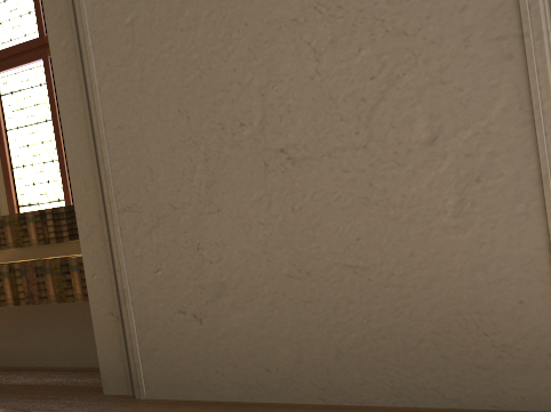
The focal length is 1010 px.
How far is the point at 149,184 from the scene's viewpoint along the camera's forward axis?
22.3ft

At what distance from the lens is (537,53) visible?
5.20 meters

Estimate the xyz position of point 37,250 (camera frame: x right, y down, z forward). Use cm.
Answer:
(-216, 40, 904)

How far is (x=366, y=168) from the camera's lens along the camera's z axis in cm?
582

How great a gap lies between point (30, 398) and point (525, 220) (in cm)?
414

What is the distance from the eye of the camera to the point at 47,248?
8.95 m

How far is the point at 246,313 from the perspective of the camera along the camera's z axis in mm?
6430

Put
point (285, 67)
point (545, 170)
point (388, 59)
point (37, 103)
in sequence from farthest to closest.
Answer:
1. point (37, 103)
2. point (285, 67)
3. point (388, 59)
4. point (545, 170)

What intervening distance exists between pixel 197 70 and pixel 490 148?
201cm

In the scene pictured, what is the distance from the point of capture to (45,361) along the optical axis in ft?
30.0

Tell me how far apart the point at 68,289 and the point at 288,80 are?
2867mm

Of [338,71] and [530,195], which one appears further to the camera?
[338,71]

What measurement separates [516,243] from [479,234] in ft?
0.66

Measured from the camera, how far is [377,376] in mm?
5917

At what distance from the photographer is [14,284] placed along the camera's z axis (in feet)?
27.2

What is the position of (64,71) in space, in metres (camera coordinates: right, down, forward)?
(-1.53, -0.98, 7.29)

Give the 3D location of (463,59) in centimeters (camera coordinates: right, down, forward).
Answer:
(96, -75, 542)

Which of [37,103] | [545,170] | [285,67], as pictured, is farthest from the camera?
[37,103]

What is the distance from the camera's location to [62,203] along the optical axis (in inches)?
344

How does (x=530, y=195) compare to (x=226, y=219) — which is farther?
(x=226, y=219)

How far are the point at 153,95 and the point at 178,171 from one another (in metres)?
0.54

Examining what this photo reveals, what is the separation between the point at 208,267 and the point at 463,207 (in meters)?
1.82

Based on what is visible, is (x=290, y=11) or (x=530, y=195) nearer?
(x=530, y=195)
